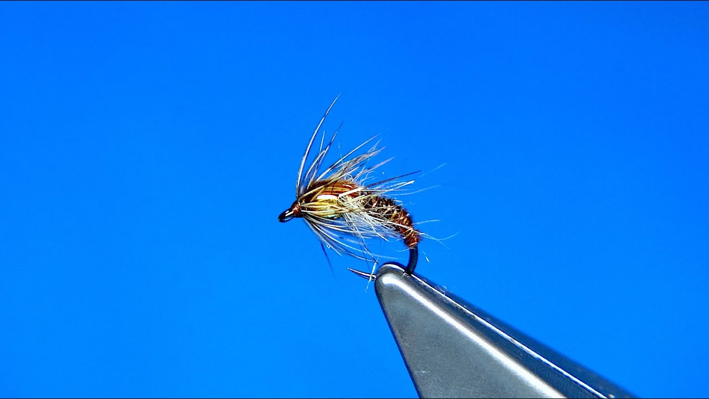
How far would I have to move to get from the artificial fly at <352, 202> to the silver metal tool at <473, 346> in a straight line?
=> approximately 2.0 cm
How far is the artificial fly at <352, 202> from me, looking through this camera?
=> approximately 6.7 cm
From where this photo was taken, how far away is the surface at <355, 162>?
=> approximately 7.1 cm
